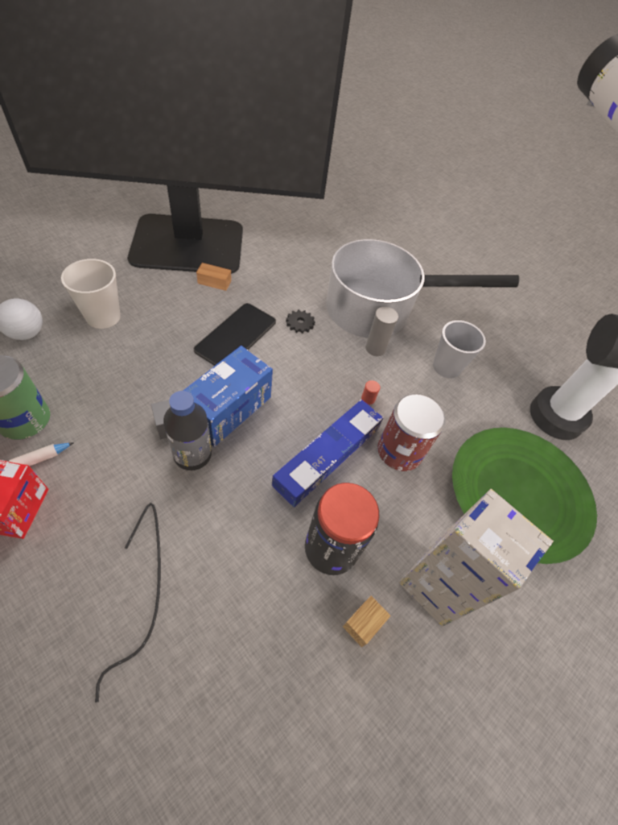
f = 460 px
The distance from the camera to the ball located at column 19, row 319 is 736 mm.
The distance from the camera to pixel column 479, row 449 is 743 mm.
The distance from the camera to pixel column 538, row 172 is 1302 mm.
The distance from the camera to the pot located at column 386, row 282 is 950 mm.
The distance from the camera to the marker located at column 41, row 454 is 655 mm.
